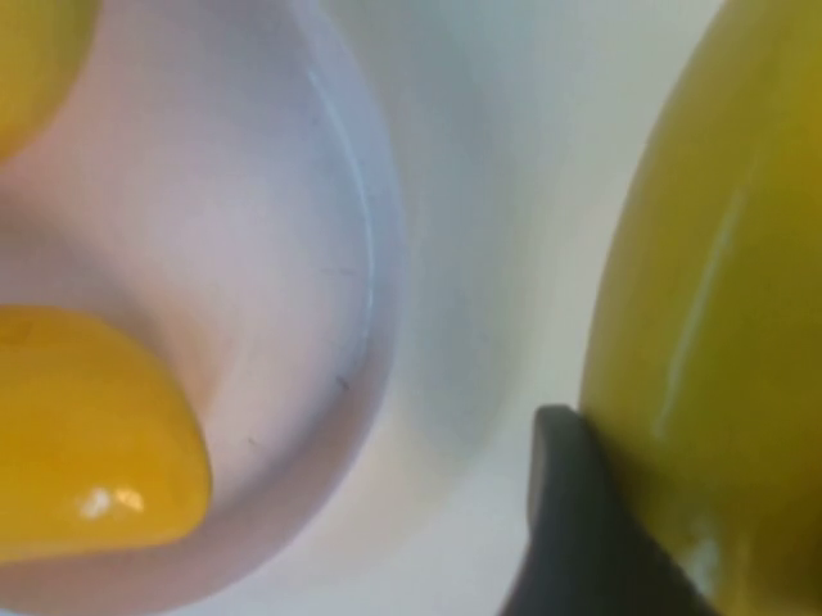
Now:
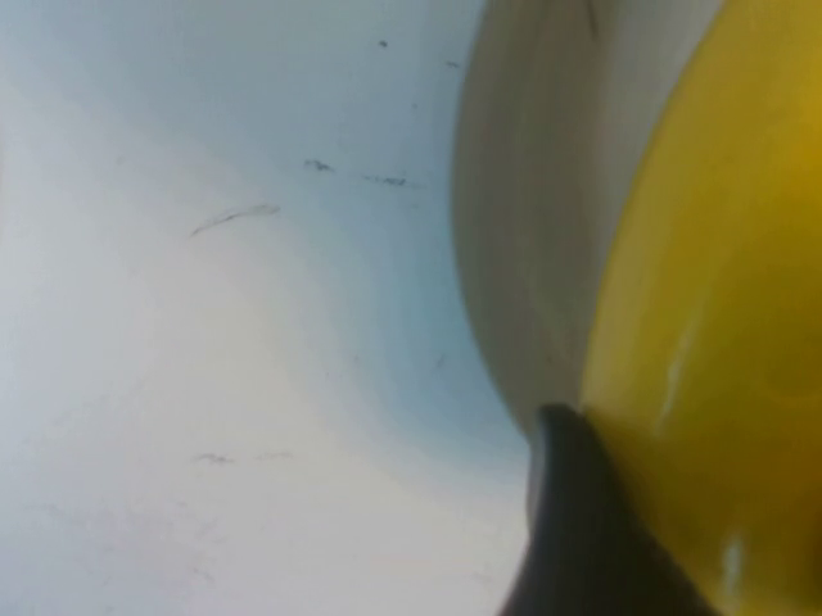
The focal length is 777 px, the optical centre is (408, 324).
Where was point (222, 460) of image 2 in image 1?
out of view
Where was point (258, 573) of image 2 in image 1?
out of view
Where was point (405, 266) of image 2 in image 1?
out of view
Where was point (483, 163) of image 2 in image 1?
out of view
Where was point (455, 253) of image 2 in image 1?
out of view
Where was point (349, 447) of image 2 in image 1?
out of view
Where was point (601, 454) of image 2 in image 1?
on the gripper
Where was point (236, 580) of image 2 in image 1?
out of view
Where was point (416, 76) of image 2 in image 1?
out of view
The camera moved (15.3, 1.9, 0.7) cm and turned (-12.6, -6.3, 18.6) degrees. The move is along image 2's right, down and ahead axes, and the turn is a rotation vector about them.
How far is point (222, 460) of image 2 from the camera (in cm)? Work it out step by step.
Match in image 1: out of view, so can't triangulate
Depth ≈ 21.9 cm
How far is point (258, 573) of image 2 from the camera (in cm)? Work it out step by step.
Match in image 1: out of view, so can't triangulate
Depth ≈ 23.1 cm
